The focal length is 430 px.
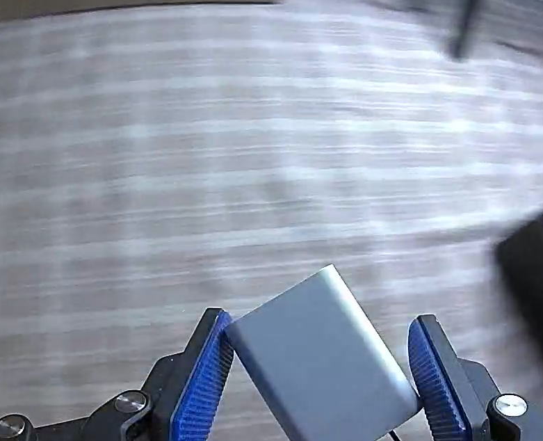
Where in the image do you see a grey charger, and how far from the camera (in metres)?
[324, 366], 0.103 metres

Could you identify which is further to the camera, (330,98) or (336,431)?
(330,98)

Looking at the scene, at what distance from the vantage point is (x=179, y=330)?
0.825 feet

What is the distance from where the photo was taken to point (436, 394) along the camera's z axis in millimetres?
87

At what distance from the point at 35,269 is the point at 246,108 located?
196 mm

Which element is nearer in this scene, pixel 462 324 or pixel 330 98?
pixel 462 324

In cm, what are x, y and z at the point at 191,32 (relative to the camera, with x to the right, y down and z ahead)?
(-7.5, -16.7, 35.5)

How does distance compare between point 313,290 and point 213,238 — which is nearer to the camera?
point 313,290

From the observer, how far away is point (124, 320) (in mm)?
250

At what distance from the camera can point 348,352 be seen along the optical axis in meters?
0.104

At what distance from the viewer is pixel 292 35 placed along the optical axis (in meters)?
0.367

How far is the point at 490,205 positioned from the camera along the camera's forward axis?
1.033 ft

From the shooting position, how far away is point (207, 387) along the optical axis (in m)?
0.097

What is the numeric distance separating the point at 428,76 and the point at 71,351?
1.219 feet

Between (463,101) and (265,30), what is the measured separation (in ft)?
0.641

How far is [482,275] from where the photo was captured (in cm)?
28.7

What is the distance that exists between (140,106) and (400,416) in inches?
11.51

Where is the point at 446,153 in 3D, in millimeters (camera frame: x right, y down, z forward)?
(144, -55, 331)
